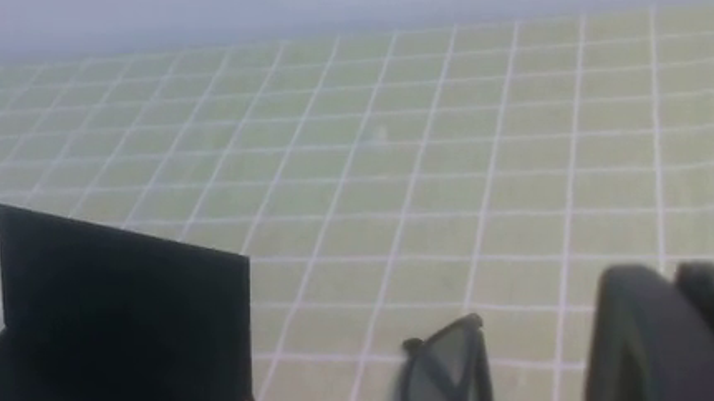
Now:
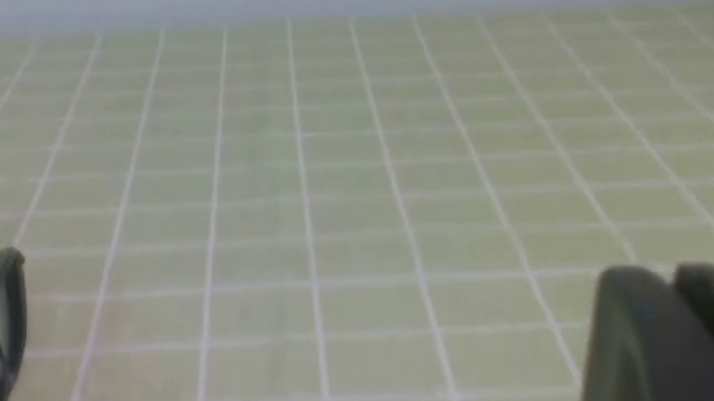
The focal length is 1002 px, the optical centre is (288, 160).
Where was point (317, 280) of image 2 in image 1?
out of view
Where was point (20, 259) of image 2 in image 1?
[479, 323]
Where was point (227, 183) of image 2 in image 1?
[673, 228]
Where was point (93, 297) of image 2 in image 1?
[550, 366]
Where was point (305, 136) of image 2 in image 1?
out of view
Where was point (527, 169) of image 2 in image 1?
out of view
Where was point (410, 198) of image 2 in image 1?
out of view
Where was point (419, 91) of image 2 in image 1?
out of view
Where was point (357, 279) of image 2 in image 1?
out of view
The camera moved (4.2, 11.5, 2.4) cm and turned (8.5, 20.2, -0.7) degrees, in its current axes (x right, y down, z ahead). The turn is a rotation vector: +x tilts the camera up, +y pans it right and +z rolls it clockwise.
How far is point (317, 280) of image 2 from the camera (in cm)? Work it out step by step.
Same point in image 1: out of view, so can't triangulate
Estimated depth ≈ 48.4 cm
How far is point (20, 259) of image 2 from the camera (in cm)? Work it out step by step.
Same point in image 1: (479, 323)
Lens distortion: small
Without the rotation = (479, 323) rotated by (-8.5, -20.2, 0.7) degrees = (119, 481)
Shift in y = 481 - 259 = 222 px
Pixels from centre = 481 - 160 = 321 px
Depth = (focal length * move down - pixels from centre * move ahead) / shift = (1002 * 11.5 - 321 * 2.4) / 222 = (11523 - 770.4) / 222 = 10752.6 / 222 = 48.4 cm
